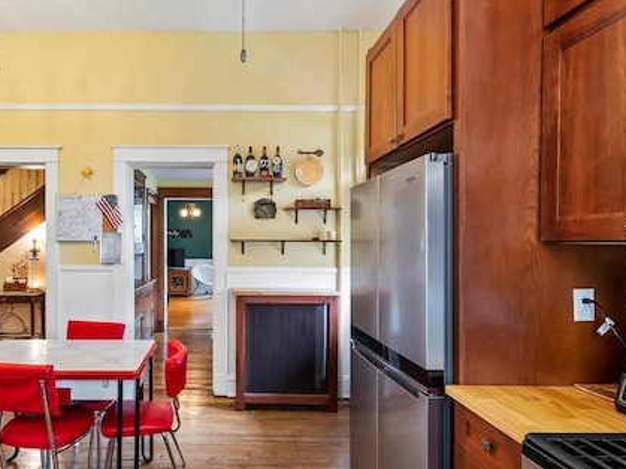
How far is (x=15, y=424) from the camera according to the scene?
2.16 m

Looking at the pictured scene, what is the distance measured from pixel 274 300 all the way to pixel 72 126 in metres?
2.40

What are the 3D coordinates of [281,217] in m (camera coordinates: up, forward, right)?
(0.16, 4.01, -0.30)

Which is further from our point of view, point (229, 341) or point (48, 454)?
point (229, 341)

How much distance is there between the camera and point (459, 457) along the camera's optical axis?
1640mm

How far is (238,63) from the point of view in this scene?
391cm

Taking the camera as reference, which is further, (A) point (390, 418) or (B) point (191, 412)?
(B) point (191, 412)

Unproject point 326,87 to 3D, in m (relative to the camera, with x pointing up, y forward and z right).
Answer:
(1.35, 4.02, 0.11)

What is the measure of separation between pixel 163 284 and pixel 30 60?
149 inches

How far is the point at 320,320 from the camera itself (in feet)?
12.2

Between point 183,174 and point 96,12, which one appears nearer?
point 96,12

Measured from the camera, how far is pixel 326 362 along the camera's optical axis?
3.73 metres

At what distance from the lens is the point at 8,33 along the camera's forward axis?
361 cm

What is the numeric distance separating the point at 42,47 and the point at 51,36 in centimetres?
12

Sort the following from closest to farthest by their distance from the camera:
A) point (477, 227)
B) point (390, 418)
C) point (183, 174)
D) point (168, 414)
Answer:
point (477, 227), point (390, 418), point (168, 414), point (183, 174)

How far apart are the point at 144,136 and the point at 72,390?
2.39 metres

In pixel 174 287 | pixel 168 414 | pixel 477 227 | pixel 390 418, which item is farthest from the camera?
pixel 174 287

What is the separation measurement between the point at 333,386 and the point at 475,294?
232 centimetres

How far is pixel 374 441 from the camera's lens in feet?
7.17

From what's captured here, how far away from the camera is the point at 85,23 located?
3564mm

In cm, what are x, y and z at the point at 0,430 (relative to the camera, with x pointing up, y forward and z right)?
(-99, 213, -158)

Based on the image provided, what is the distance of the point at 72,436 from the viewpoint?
6.92ft

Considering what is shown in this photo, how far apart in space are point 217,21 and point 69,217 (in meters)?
2.16
